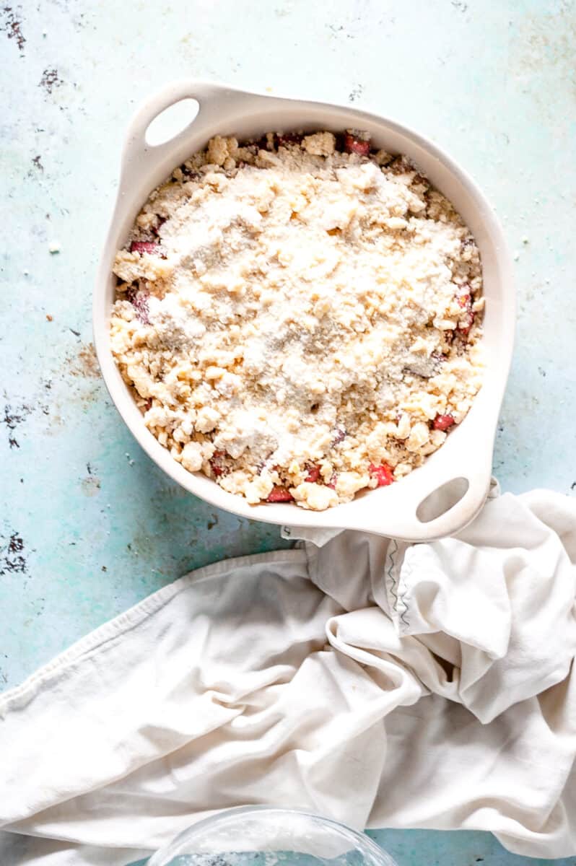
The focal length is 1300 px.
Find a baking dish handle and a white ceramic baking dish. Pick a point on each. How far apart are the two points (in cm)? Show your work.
Baking dish handle: at (159, 105), depth ≈ 73.1 cm
White ceramic baking dish: at (464, 447), depth ≈ 77.2 cm
Difference across the image ≈ 26.3 cm
Depth difference = 77.2 - 73.1 = 4.1 cm
Distance = sqrt(difference across the image^2 + depth difference^2) = sqrt(26.3^2 + 4.1^2) = 26.6 cm
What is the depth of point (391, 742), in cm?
85.4
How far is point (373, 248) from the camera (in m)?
0.77
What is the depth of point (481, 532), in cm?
82.7
